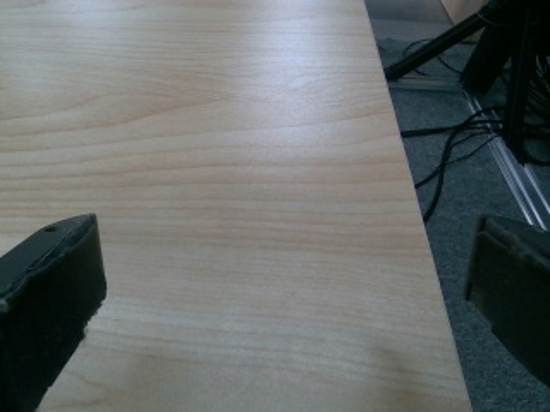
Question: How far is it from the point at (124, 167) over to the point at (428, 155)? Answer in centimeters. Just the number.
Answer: 110.8

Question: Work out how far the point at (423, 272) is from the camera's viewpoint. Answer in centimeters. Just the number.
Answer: 13.4

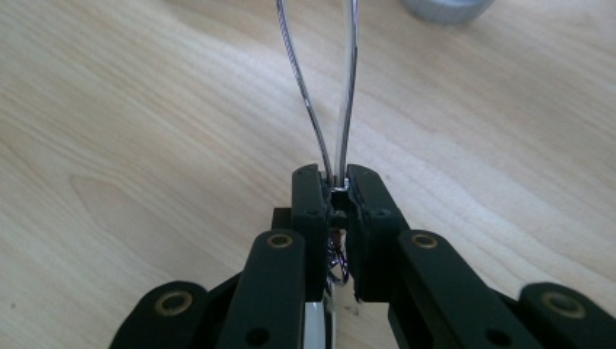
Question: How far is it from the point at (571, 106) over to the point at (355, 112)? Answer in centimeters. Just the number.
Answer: 11.2

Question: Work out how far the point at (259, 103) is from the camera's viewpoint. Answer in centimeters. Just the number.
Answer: 16.7

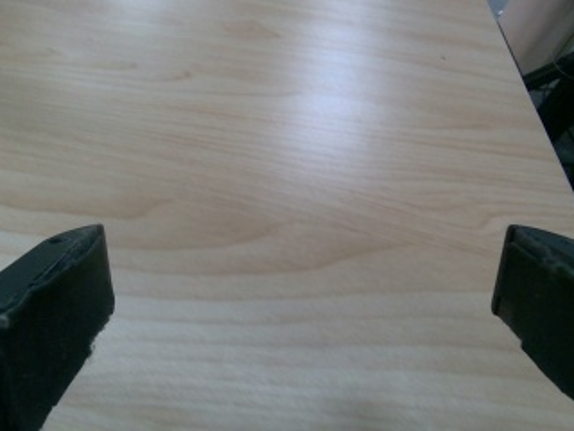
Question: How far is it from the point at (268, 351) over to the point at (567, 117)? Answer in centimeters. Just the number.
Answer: 143.2

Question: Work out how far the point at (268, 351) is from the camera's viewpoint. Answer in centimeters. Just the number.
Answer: 13.5

